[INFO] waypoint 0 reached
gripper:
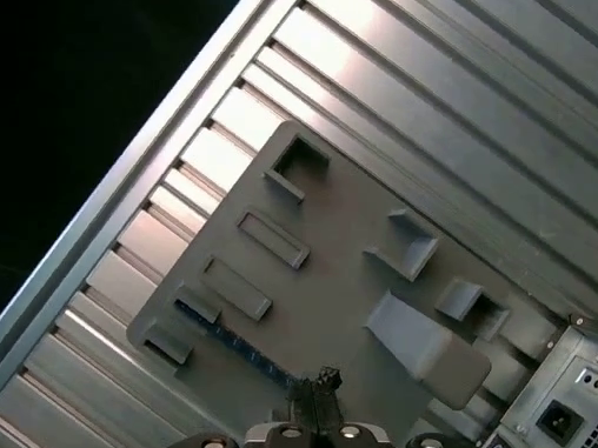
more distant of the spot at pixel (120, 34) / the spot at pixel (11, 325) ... The spot at pixel (120, 34)
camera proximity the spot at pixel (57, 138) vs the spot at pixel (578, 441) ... The spot at pixel (578, 441)
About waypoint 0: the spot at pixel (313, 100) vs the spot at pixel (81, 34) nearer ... The spot at pixel (313, 100)
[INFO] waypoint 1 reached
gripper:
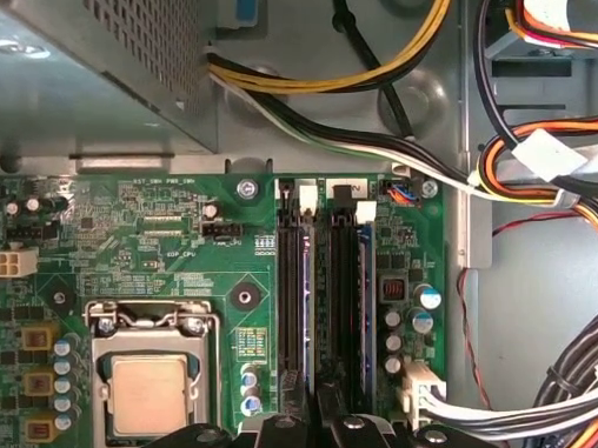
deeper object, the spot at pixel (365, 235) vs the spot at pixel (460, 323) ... The spot at pixel (460, 323)
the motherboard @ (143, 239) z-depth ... 18.5 cm
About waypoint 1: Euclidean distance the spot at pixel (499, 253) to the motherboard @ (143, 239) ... 15.1 cm
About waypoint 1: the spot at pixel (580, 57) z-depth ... 18.9 cm
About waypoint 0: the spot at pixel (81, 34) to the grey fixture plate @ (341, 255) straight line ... 108.1 cm
